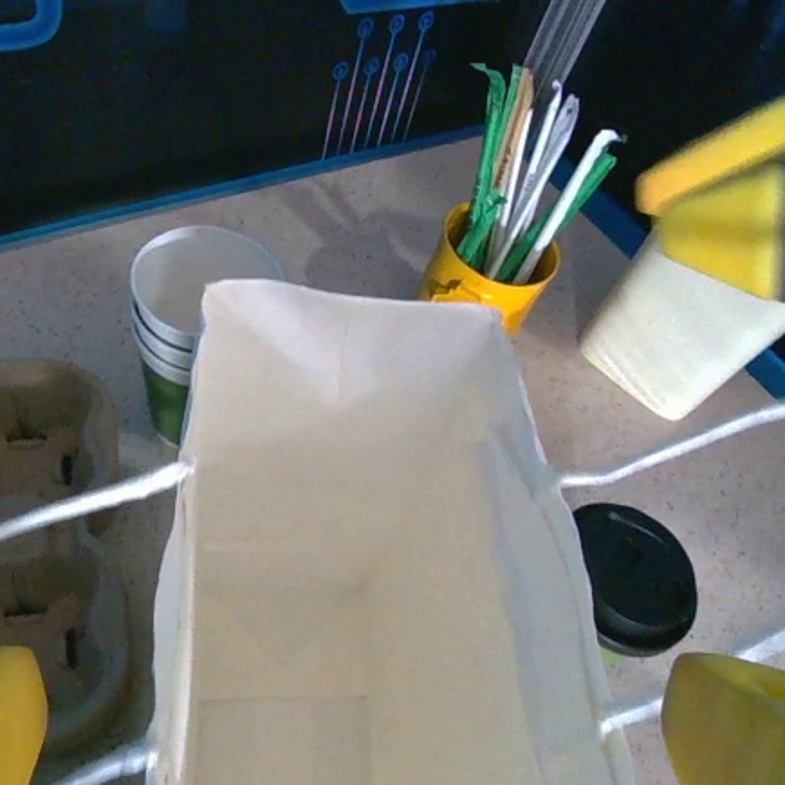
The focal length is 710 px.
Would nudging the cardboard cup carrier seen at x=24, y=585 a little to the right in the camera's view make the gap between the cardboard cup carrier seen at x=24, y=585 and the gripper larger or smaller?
Smaller.

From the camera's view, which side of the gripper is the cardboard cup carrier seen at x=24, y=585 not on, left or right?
Right.

